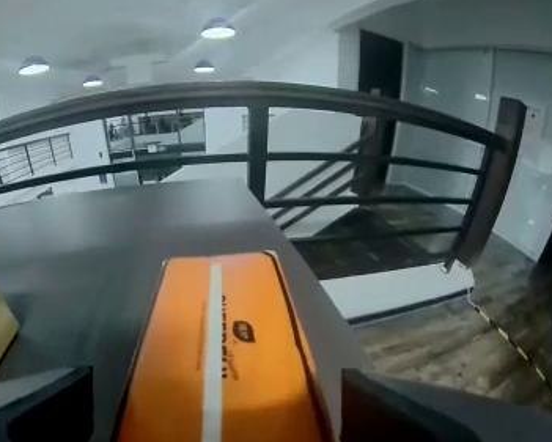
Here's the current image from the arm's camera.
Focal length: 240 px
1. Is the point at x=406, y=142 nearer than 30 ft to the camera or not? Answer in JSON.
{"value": true}
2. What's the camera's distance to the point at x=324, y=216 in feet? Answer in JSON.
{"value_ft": 9.4}
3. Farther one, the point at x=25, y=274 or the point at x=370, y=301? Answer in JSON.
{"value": "point at x=370, y=301"}
